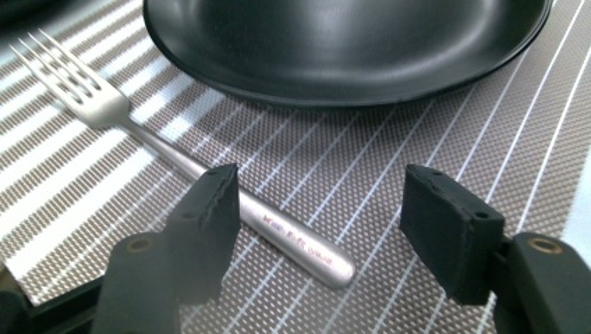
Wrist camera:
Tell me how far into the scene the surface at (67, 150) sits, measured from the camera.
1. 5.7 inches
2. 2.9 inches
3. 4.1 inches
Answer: 1
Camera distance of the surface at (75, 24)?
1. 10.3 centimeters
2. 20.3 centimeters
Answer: 2
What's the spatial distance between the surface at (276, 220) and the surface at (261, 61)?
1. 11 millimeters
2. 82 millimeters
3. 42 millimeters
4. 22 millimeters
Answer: 2
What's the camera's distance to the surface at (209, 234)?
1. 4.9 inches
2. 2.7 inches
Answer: 2
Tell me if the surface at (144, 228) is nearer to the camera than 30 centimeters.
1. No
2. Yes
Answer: 2
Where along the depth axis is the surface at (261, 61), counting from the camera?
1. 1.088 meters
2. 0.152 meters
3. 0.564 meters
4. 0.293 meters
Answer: 2
